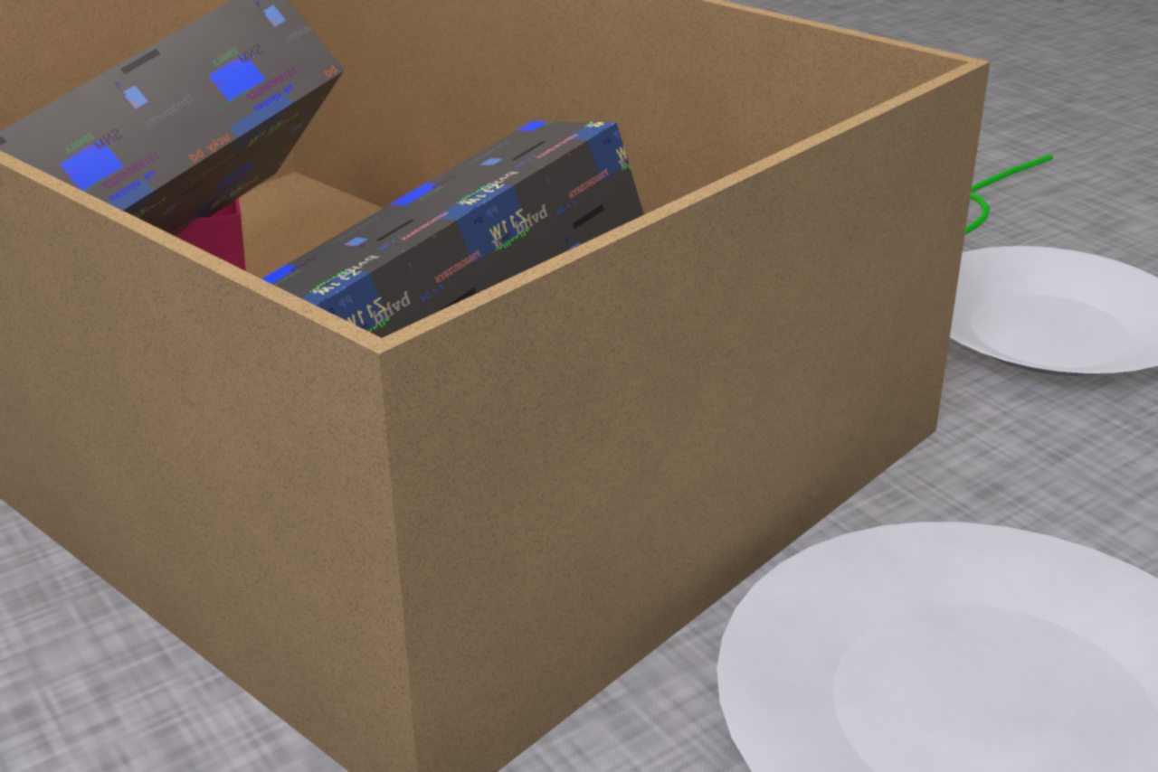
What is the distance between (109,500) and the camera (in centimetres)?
65.6

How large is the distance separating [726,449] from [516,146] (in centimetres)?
21.7

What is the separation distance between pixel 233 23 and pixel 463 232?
7.69 inches

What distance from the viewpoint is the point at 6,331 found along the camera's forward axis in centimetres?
66.3

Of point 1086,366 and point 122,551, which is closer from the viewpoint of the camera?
point 122,551

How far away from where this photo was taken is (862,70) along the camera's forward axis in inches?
29.42

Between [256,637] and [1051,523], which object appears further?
[1051,523]

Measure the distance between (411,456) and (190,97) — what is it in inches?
13.48

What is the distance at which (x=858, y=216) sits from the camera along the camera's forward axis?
2.155 feet

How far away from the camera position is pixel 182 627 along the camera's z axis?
0.656 meters

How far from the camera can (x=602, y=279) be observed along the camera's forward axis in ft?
1.727

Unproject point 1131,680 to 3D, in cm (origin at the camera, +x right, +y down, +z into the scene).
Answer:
(24.8, 13.2, 63.0)

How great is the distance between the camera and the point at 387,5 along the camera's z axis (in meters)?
0.994

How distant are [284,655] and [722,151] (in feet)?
1.345

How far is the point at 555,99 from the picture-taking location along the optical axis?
915 mm

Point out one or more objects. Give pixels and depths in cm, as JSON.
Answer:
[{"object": "plate", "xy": [1057, 310], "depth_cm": 93.5}]

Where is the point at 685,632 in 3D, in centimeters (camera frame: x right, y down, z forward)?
(5.0, 11.7, 66.6)

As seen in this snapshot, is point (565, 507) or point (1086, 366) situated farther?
point (1086, 366)
